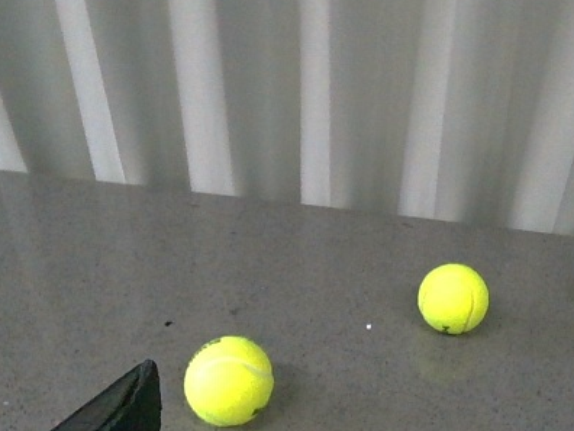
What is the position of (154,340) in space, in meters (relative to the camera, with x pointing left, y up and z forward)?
(0.120, -0.114, 0.532)

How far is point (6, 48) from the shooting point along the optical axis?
799mm

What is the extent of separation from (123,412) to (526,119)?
2.244ft

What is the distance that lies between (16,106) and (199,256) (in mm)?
372

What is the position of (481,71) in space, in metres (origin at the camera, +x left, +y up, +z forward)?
(-0.223, 0.164, 0.659)

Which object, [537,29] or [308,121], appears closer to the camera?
[537,29]

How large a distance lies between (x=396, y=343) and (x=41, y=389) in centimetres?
30.6

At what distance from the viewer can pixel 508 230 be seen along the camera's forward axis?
2.395 feet

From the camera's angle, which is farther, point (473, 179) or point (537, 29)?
point (473, 179)

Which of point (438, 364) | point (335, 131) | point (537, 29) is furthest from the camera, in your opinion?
point (335, 131)

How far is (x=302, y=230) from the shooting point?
72.3 centimetres

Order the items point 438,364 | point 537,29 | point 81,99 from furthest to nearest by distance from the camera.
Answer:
point 81,99 → point 537,29 → point 438,364

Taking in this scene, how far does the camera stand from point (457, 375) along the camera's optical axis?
487 millimetres

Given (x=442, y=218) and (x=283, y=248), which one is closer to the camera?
(x=283, y=248)

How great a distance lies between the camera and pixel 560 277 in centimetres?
62.9

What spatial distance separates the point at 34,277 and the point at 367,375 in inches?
14.53

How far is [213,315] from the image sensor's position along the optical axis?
0.56m

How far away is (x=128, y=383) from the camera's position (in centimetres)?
9.1

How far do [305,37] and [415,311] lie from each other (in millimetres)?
339

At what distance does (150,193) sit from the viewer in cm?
81.4

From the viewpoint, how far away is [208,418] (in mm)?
425

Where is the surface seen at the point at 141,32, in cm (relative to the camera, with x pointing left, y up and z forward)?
(17.9, 22.5, 75.5)

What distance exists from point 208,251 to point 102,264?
4.52 inches
